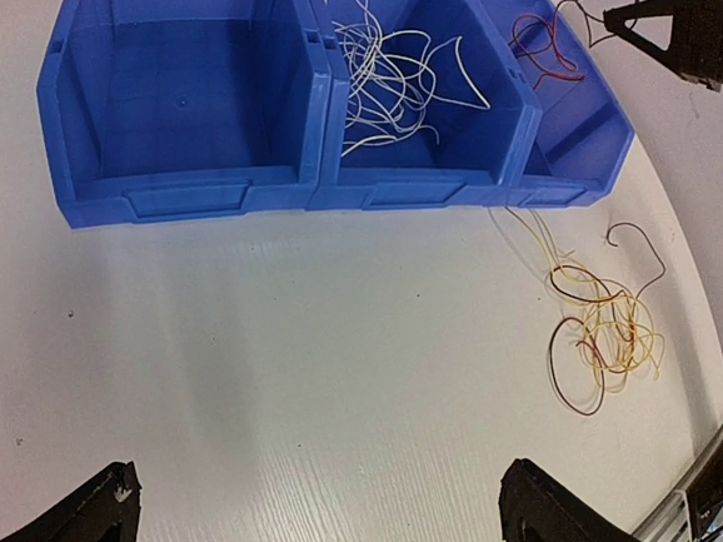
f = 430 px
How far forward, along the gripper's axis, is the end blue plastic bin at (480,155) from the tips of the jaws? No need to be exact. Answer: 25 cm from the fingertips.
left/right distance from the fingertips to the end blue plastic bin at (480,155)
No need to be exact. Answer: Best guess: 12 cm to the right.
